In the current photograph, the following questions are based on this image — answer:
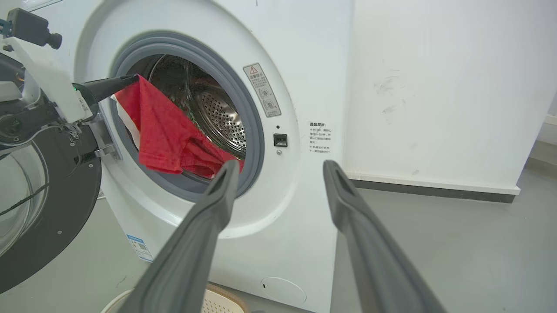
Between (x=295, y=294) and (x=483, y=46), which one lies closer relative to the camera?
(x=295, y=294)

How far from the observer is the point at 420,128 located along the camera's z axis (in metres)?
0.81

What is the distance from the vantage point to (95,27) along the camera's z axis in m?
0.36

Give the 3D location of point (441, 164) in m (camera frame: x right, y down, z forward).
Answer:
(0.660, 0.045, 0.838)

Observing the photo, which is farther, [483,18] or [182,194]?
[483,18]

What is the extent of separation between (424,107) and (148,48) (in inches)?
34.25

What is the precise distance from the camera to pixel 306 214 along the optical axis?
1.255 feet

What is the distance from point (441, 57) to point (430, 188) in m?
0.52

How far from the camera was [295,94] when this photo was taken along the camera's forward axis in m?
0.29

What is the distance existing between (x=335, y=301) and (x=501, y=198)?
2.686 feet

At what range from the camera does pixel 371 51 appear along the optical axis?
2.477ft

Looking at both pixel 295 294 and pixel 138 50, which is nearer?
pixel 138 50

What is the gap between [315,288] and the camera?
18.83 inches

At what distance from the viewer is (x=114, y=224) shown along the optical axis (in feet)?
2.91

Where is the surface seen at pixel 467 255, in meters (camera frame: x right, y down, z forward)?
(0.607, 0.326, 0.650)

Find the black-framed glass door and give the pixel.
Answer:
(38, 209)

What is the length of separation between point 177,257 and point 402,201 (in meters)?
1.02

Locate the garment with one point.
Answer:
(167, 130)

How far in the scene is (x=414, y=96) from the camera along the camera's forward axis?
30.48 inches
